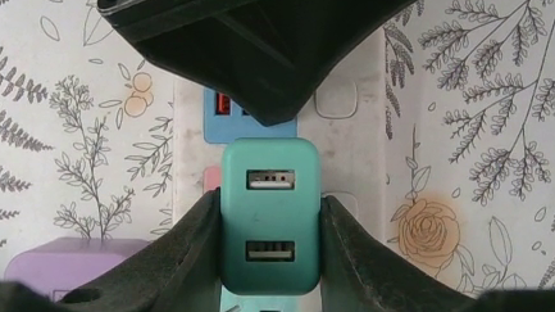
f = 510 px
Suppose someone rolled the teal usb plug near <271, 175> directly at the purple power strip near <60, 265>. Would it head toward the left or right of the photo? Format: JSON Answer: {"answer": "left"}
Name the side of the purple power strip near <60, 265> where the teal usb plug near <271, 175> isn't, left or right. Format: JSON Answer: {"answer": "left"}
Which of the purple power strip near <60, 265> or the teal usb plug near <271, 175> leaves more empty space between itself and the top of the image? Format: JSON Answer: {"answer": "the purple power strip"}
